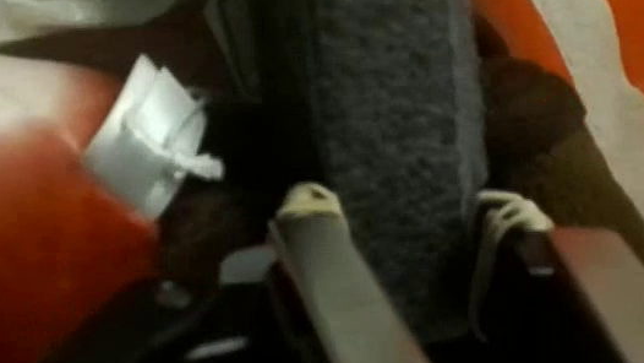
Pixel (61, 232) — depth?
165mm

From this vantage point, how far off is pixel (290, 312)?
119mm

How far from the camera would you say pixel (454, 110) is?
151mm

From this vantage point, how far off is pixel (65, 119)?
167mm

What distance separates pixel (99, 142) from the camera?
165mm

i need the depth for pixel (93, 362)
101mm

